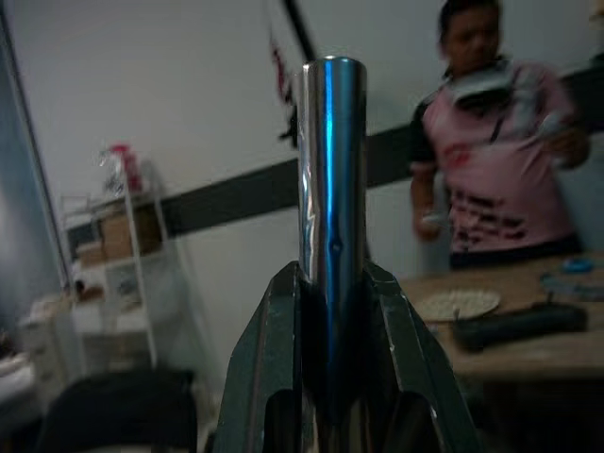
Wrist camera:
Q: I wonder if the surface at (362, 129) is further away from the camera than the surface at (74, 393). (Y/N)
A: N
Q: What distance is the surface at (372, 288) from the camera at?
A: ~9.0 cm
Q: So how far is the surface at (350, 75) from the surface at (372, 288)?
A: ~5.0 cm
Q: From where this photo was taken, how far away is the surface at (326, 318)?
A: ~8.7 cm
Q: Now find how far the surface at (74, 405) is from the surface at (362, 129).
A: ~106.2 cm
